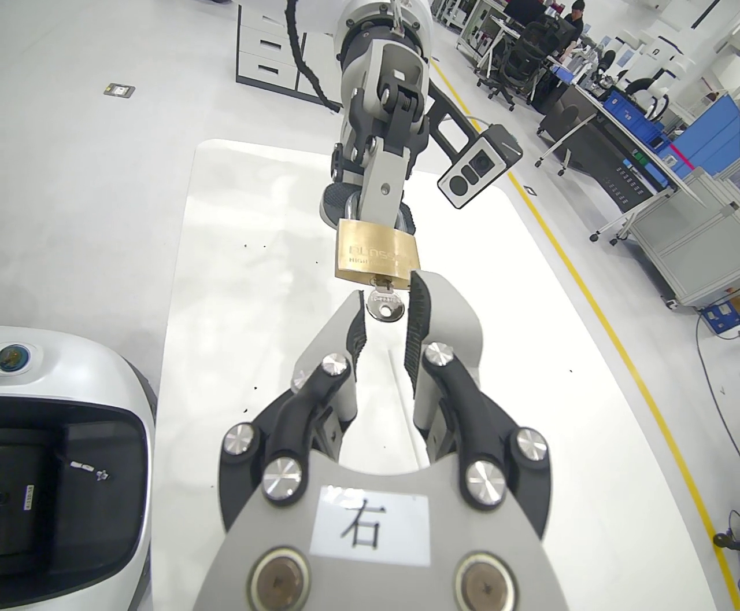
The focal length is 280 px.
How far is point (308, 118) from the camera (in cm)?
181.4
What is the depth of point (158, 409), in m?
0.226
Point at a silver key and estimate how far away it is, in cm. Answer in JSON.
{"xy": [384, 304], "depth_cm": 14.6}
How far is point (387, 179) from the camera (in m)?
0.164
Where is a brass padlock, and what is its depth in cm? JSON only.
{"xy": [376, 258], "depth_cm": 14.6}
